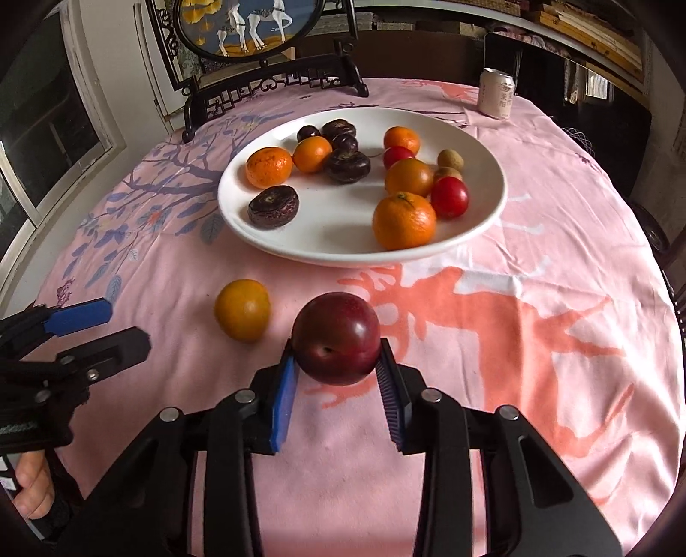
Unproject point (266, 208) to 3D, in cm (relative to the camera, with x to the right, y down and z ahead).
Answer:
(-5.4, -5.2, 18.5)

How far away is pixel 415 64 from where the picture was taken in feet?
2.613

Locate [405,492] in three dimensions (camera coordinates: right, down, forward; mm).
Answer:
(32, 105, 96)

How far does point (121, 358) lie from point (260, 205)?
0.143m

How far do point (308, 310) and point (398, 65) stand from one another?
119.4 centimetres

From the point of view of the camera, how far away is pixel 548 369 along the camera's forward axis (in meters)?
0.116

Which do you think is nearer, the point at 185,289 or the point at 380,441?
the point at 380,441

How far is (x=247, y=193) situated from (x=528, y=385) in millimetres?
260

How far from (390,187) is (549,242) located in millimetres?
146

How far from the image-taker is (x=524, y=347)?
0.419 feet

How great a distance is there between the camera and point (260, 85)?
1.402 ft

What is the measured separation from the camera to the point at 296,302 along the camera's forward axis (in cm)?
16.9

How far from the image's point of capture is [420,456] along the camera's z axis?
0.349ft

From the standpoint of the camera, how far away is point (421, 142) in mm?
257

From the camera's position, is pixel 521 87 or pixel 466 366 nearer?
pixel 466 366

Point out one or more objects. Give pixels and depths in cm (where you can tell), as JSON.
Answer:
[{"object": "dark red plum", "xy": [336, 339], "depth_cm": 9.7}, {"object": "white plate", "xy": [325, 249]}]

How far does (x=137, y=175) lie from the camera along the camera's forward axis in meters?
0.373

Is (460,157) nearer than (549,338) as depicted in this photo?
No
